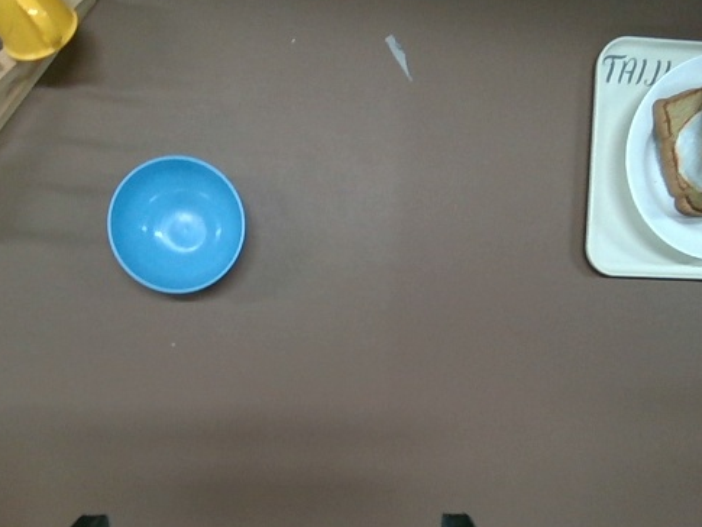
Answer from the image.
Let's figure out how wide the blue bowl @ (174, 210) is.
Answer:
Close to 5.2 inches.
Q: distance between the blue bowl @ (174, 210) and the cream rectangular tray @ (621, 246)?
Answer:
The distance is about 19.6 inches.
